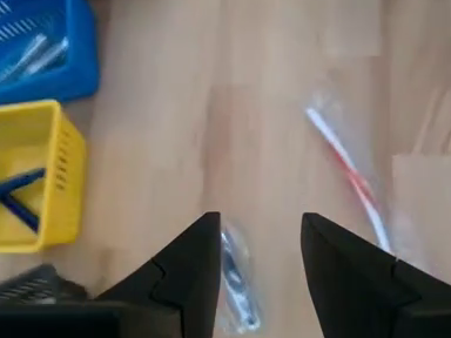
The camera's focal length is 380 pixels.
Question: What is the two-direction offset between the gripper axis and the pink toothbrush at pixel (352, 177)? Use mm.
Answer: right 78; down 44

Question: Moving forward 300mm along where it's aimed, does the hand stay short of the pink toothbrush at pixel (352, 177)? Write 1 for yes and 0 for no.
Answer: 0

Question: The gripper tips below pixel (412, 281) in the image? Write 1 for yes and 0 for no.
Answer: 0

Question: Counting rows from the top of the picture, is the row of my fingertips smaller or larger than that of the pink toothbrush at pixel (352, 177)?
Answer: larger

